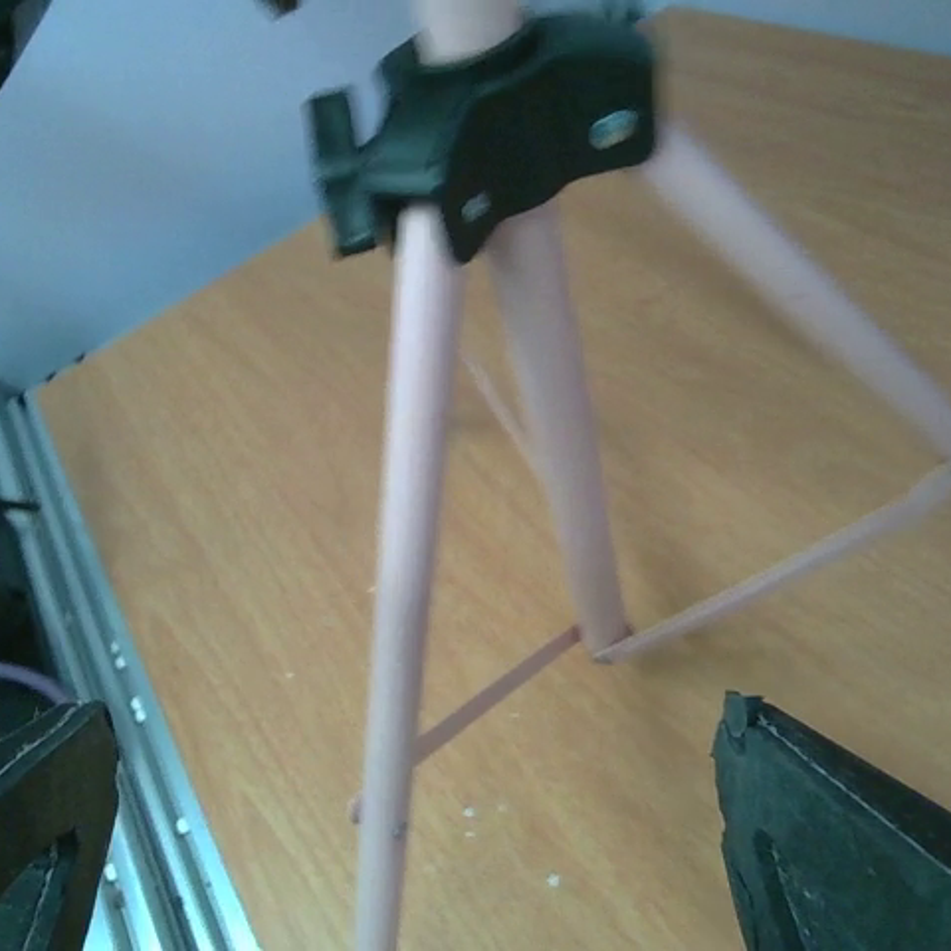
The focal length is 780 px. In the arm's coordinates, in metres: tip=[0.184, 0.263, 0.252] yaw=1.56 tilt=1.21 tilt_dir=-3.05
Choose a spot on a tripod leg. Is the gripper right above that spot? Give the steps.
Tripod leg: at (428, 278)
Where the gripper would land: below the picture
Error right in the picture ≈ 0.005 m
Error up in the picture ≈ 0.092 m
Picture right, in the arm's axes = (cos(yaw), sin(yaw)) = (cos(1.56), sin(1.56)) = (0.011, 1.000)
Picture up, in the arm's axes = (-sin(yaw), cos(yaw)) = (-1.000, 0.011)
Move = error right · picture right + error up · picture up = 0.005 · (0.011, 1.000) + 0.092 · (-1.000, 0.011) = (-0.092, 0.006) m
Target = tip + move = (0.184, 0.263) + (-0.092, 0.006) = (0.092, 0.269) m
Length of the move = √((-0.092)² + 0.006²) = 0.092 m
Lined up (within 0.02 m)? 0.092 ≥ 0.02, so no
